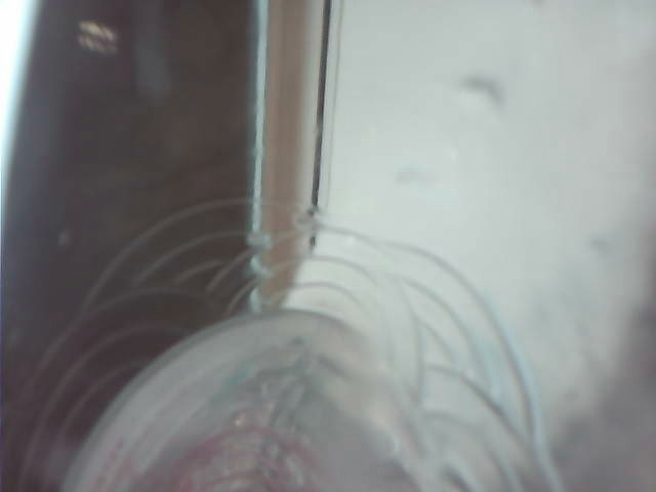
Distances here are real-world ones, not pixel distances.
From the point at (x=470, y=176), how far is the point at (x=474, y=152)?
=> ~1.1cm
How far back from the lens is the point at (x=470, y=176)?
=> Maybe 21.3cm.
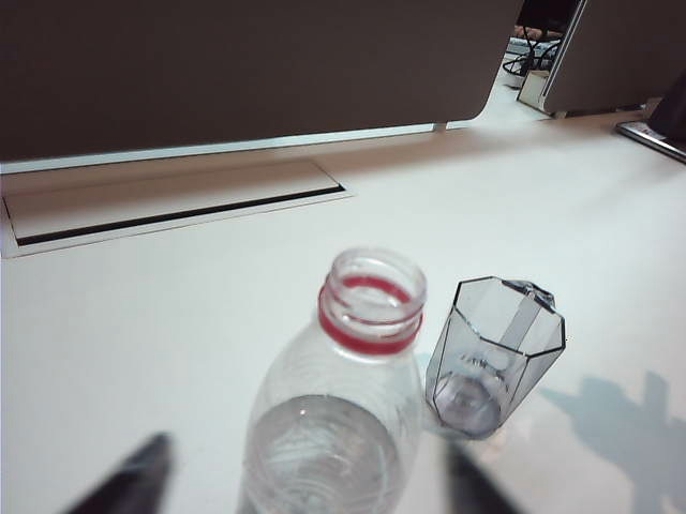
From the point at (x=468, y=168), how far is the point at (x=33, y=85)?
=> ~60.5cm
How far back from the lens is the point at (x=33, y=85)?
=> Maybe 49.2cm.
